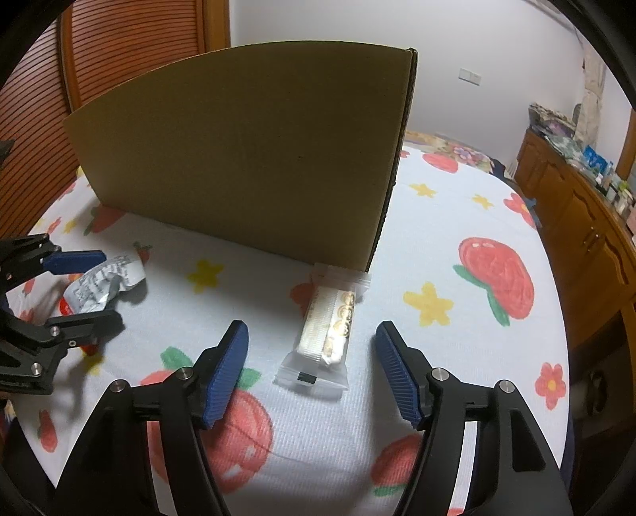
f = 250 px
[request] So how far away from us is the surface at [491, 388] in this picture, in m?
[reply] about 0.07 m
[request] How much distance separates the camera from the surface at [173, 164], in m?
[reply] about 0.12 m
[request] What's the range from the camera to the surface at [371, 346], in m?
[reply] about 0.12 m
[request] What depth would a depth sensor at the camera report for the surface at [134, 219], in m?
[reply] about 0.19 m
